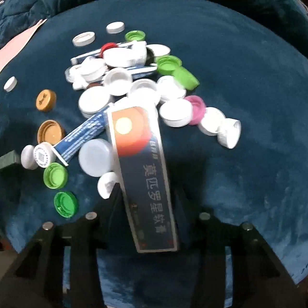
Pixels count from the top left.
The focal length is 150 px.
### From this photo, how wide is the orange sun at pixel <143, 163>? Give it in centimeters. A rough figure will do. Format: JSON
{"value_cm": 3}

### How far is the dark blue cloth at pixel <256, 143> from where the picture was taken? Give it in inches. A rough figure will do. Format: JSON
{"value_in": 6}

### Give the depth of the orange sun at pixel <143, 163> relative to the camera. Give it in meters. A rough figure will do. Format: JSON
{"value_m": 0.10}

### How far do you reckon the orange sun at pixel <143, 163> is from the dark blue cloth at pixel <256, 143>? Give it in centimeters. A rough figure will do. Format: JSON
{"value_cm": 14}

